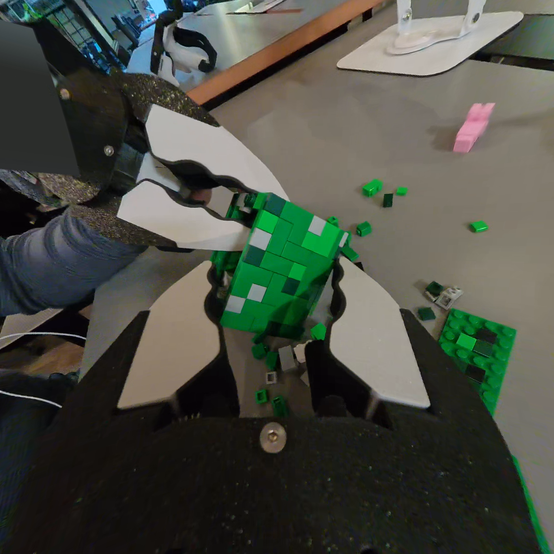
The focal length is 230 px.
**Question:** Does point (360,16) sit beyond the 100 centimeters mark from the camera? Answer yes or no.
**Answer:** No

**Question:** distance point (15,382) and point (450,254)
Give it in cm. No need to be exact. Answer in a sentence.
**Answer:** The direct distance between point (15,382) and point (450,254) works out to 48 centimeters.

**Question:** Taking 50 centimeters as the threshold, is point (519,47) beyond it from the camera? Answer yes or no.
**Answer:** No

